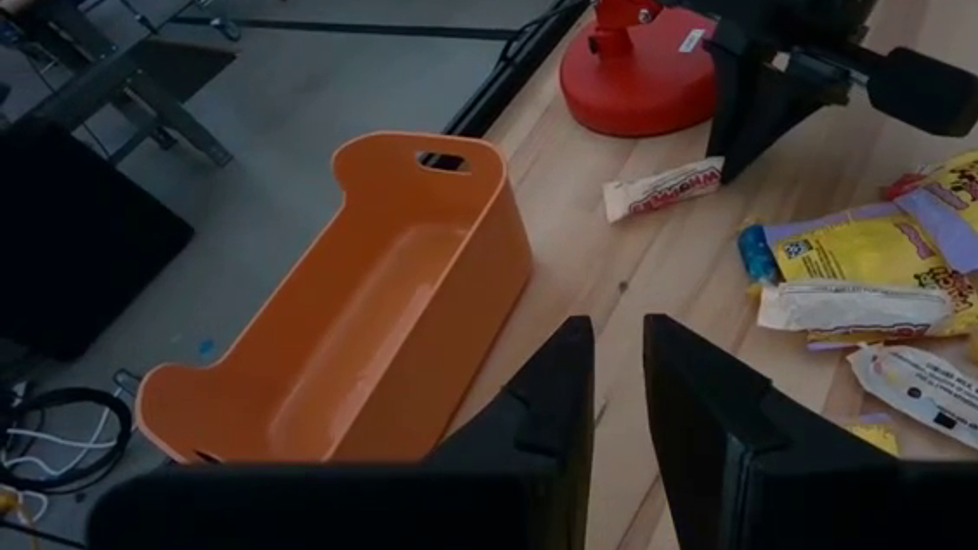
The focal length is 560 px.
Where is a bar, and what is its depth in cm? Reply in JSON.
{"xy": [665, 188], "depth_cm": 34.3}
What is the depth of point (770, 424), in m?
0.064
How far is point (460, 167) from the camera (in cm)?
34.5
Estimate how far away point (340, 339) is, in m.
0.360
